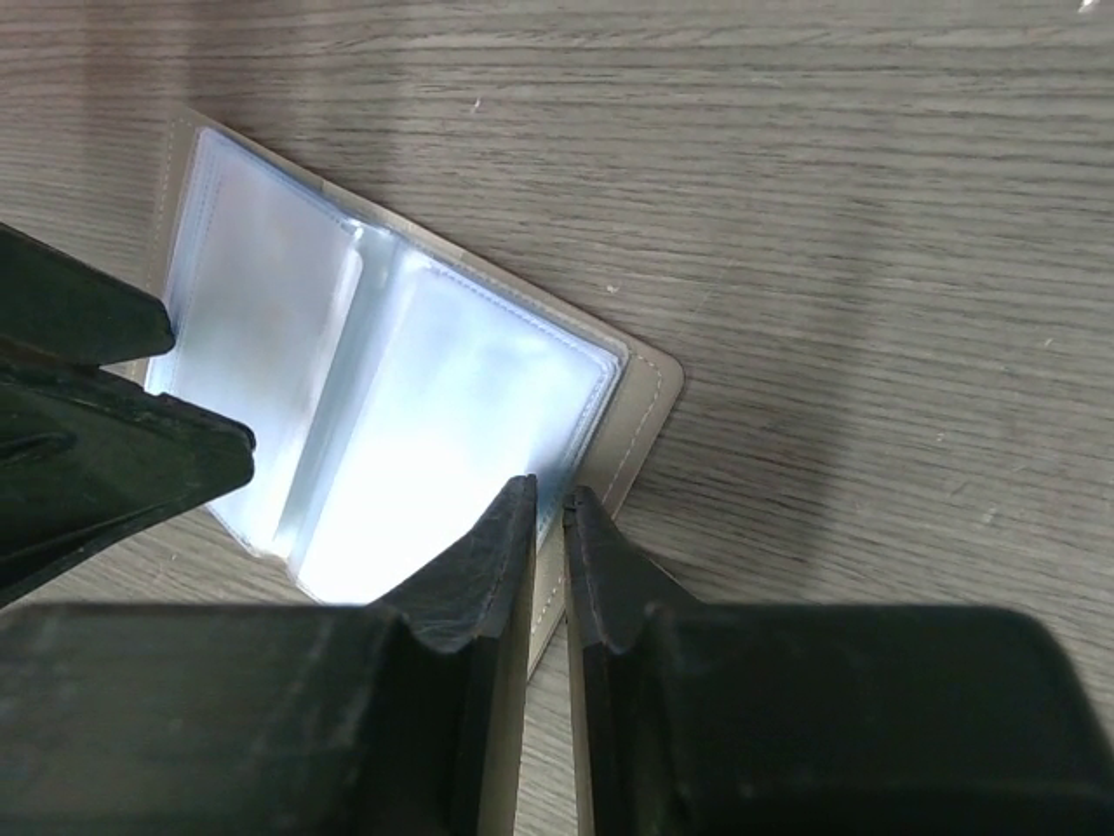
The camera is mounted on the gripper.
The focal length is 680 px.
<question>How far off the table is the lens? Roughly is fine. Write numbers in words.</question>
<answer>fourteen centimetres</answer>
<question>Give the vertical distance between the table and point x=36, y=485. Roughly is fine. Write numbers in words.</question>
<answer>seven centimetres</answer>
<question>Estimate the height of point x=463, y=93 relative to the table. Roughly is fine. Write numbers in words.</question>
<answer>zero centimetres</answer>
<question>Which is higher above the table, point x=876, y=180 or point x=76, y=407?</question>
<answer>point x=76, y=407</answer>
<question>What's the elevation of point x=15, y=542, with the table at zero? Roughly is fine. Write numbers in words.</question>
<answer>eight centimetres</answer>
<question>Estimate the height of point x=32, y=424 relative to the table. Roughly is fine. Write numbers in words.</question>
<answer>seven centimetres</answer>
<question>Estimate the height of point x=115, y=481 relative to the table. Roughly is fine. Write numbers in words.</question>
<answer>six centimetres</answer>
